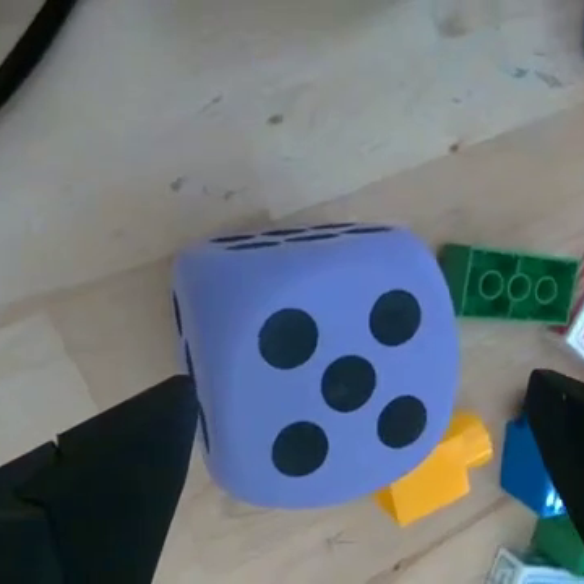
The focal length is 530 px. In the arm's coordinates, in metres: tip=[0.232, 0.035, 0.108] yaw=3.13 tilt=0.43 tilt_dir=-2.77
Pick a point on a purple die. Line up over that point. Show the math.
Purple die: at (323, 365)
Going straight down, the gripper lands at: (298, 346)
Offset right in the picture ≈ 0.007 m
Offset up in the picture ≈ -0.006 m
Picture right, in the arm's axes = (cos(yaw), sin(yaw)) = (cos(3.13), sin(3.13)) = (-1.000, 0.012)
Picture up, in the arm's axes = (-sin(yaw), cos(yaw)) = (-0.012, -1.000)
Move = offset right × picture right + offset up × picture up = 0.007 × (-1.000, 0.012) + (-0.006) × (-0.012, -1.000) = (-0.007, 0.006) m
New position = tip + move = (0.232, 0.035) + (-0.007, 0.006) = (0.225, 0.041) m
Distance to move = √((-0.007)² + 0.006²) = 0.009 m
Lined up before the move (within 0.02 m)? 0.009 < 0.02, so yes
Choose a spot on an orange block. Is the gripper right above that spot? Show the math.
Orange block: at (438, 471)
Going straight down, the gripper lands at: (298, 346)
Offset right in the picture ≈ 0.082 m
Offset up in the picture ≈ -0.077 m
Picture right, in the arm's axes = (cos(yaw), sin(yaw)) = (cos(3.13), sin(3.13)) = (-1.000, 0.012)
Picture up, in the arm's axes = (-sin(yaw), cos(yaw)) = (-0.012, -1.000)
Move = offset right × picture right + offset up × picture up = 0.082 × (-1.000, 0.012) + (-0.077) × (-0.012, -1.000) = (-0.081, 0.078) m
New position = tip + move = (0.232, 0.035) + (-0.081, 0.078) = (0.151, 0.113) m
Distance to move = √((-0.081)² + 0.078²) = 0.112 m
Lined up (within 0.02 m)? 0.112 ≥ 0.02, so no
